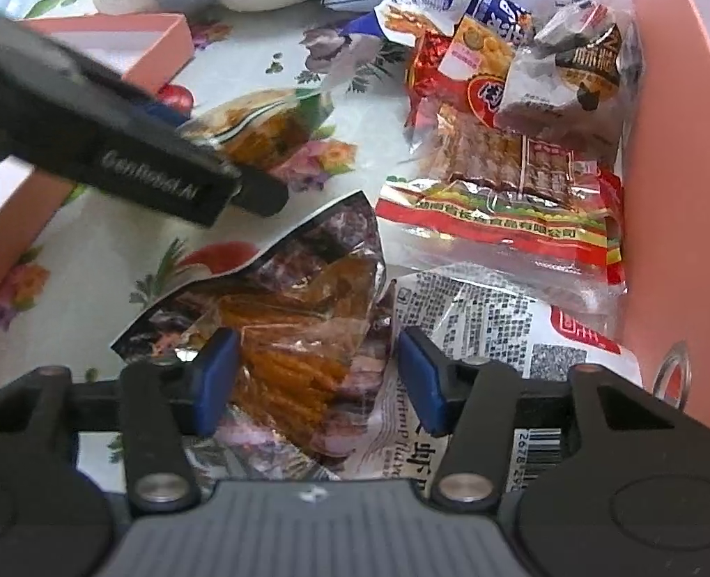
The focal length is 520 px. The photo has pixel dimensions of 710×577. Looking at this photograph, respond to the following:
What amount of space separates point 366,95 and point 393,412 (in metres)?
0.22

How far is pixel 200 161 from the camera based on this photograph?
5.59 inches

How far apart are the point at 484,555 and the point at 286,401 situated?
0.296 feet

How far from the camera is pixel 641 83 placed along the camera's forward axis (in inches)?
8.37

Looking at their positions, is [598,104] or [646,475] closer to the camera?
[646,475]

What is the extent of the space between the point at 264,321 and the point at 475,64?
187mm

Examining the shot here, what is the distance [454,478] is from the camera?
6.4 centimetres

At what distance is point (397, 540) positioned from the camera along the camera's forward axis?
0.05m

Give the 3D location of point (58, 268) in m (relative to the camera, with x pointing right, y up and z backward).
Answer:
(-0.156, 0.006, -0.241)

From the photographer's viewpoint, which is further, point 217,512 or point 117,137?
point 117,137

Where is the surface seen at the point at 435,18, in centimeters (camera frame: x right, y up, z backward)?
(5.2, 16.4, -28.4)

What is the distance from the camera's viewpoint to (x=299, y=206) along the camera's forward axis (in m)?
0.25

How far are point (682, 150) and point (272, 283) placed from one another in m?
0.14

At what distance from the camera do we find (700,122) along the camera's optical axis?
0.398 feet

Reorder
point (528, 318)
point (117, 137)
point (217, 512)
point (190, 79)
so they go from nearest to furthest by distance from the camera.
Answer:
point (217, 512) < point (117, 137) < point (528, 318) < point (190, 79)

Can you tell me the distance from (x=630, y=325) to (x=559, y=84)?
121mm

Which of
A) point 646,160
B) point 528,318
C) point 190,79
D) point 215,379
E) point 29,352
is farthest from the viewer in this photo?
point 190,79

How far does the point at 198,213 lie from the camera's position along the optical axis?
0.490ft

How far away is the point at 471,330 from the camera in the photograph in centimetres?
14.6

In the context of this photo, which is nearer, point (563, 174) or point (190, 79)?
point (563, 174)

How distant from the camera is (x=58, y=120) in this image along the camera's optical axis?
11.0 centimetres

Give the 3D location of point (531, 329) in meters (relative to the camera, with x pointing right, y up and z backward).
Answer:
(0.051, -0.013, -0.145)

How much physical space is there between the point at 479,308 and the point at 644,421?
0.254 ft
